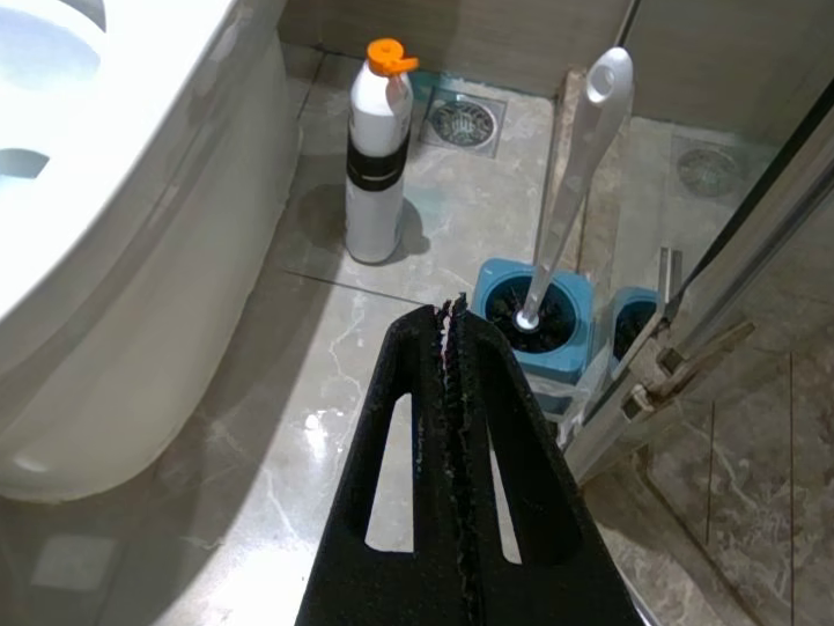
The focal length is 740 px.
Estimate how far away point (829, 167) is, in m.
0.293
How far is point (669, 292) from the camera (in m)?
0.436
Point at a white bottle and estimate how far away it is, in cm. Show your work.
Location: (382, 100)
Endpoints: (348, 147), (404, 153)
Size in the image = √((404 - 348)² + (153 - 147)²) = 56 px
Actual size ≈ 5.4 cm
Depth = focal length × actual size / size in the image = 740 × 5.4 / 56 = 71.4 cm
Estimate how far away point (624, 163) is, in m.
0.868
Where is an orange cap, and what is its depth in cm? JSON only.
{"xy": [388, 51], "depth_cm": 64.1}
